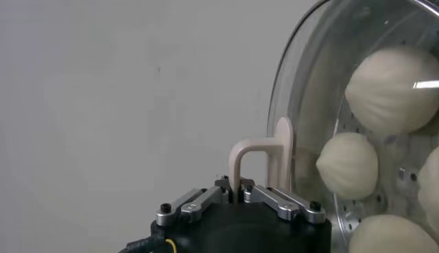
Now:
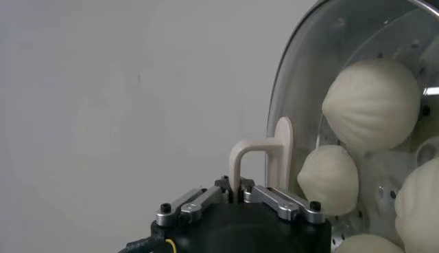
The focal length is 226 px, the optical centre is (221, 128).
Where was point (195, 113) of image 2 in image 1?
[212, 103]
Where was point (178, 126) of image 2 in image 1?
[195, 115]
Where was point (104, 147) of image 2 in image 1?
[124, 133]
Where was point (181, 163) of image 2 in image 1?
[197, 152]
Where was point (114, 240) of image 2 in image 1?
[130, 223]
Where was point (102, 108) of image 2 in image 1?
[123, 95]
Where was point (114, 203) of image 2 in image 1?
[132, 187]
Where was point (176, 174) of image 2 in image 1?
[192, 162]
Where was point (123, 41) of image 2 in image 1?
[144, 31]
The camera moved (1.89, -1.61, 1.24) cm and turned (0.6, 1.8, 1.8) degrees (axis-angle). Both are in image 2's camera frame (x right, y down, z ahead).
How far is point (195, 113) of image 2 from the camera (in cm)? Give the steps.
In image 1: (212, 103)
Lens distortion: small
With the camera's turn undone = (212, 103) rotated by (-0.6, -1.8, -1.8) degrees = (204, 106)
Parallax in x = 204 − 195 = 9 px, too small to triangulate
Depth ≈ 47.5 cm
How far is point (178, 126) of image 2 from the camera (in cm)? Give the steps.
In image 1: (195, 115)
Lens distortion: small
With the camera's turn undone = (195, 115) rotated by (-0.6, -1.8, -1.8) degrees = (187, 118)
Parallax in x = 187 − 178 = 9 px, too small to triangulate
Depth ≈ 47.5 cm
